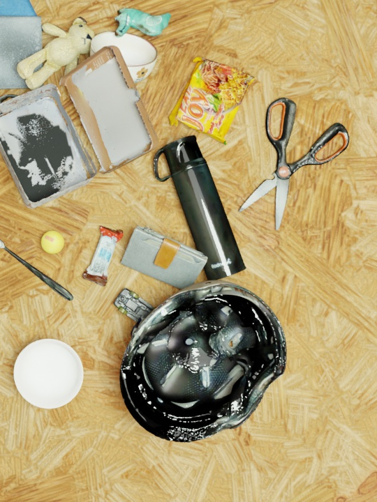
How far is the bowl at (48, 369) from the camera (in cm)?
110.8
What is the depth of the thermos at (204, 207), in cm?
109.2
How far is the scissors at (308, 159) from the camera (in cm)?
109.8
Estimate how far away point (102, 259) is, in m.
1.103
